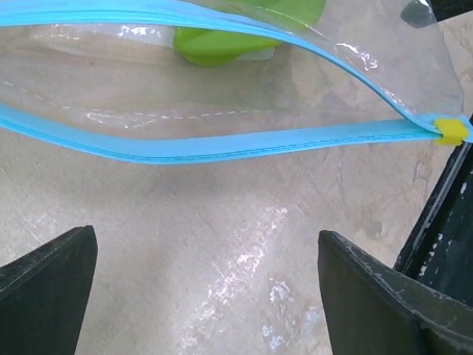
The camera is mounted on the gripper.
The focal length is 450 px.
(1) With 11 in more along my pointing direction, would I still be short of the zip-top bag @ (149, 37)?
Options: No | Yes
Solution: No
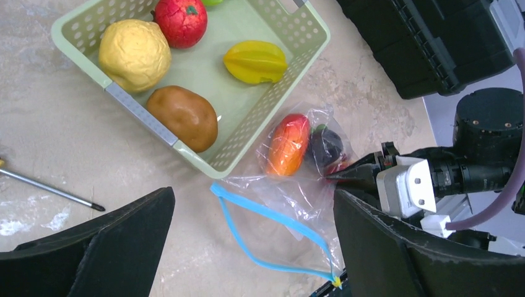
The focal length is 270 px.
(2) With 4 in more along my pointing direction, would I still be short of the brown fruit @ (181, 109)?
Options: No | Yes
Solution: Yes
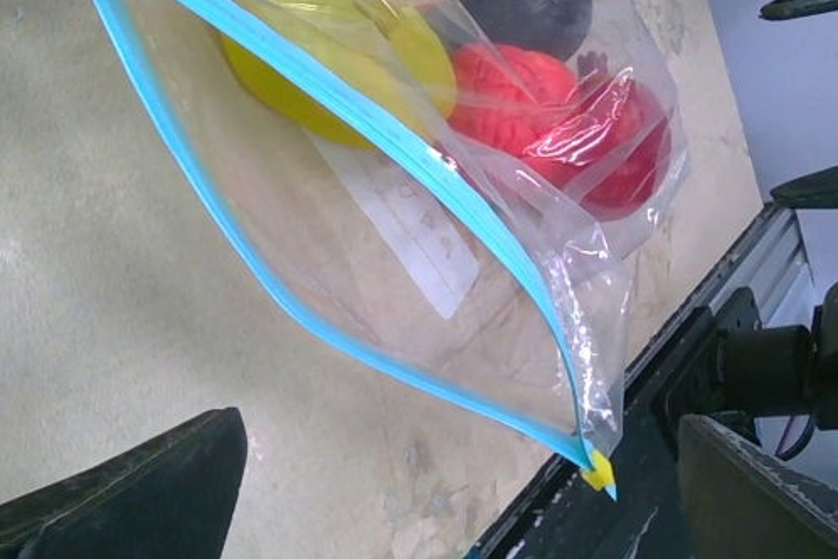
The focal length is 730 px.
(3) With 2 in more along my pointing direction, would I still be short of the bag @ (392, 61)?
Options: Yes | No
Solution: Yes
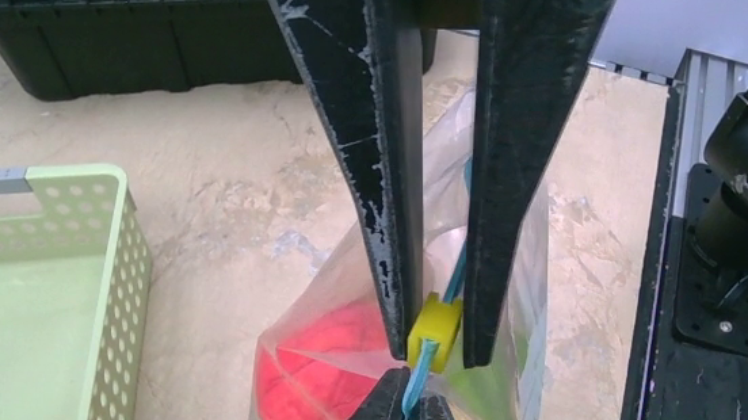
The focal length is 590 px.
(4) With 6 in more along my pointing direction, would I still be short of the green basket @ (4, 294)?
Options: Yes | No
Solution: Yes
